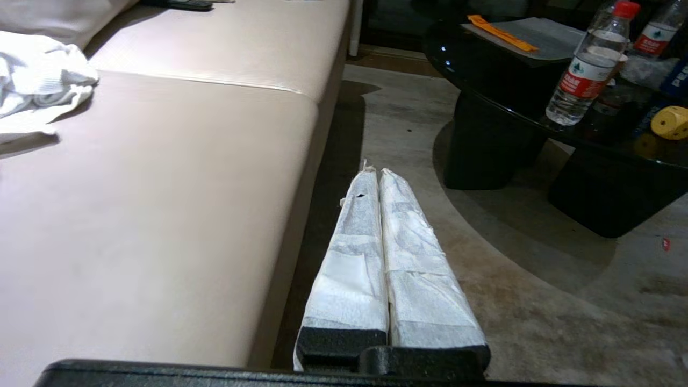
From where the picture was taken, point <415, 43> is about 206.2 centimeters away.
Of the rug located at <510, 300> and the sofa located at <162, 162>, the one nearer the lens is the sofa.
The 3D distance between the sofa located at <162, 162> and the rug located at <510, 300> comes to 84.6 centimeters.
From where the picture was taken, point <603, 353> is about 80.2 centimeters away.
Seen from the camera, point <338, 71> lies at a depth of 100.5 centimeters.
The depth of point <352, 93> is 163.7 centimeters.
